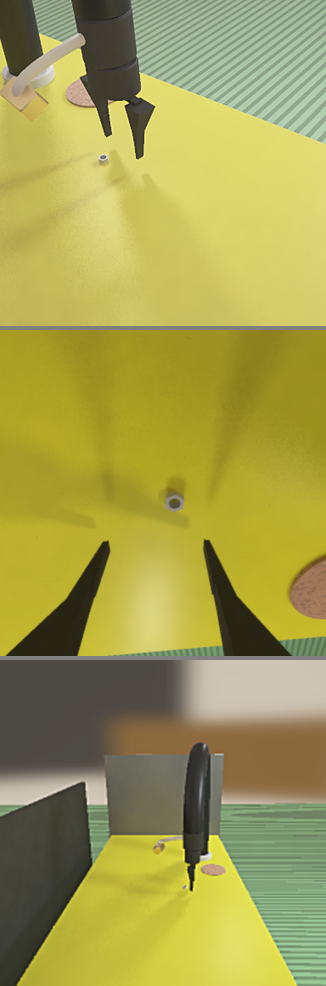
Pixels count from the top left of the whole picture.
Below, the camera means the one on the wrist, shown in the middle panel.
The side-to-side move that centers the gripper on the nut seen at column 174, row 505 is 13 mm to the right.
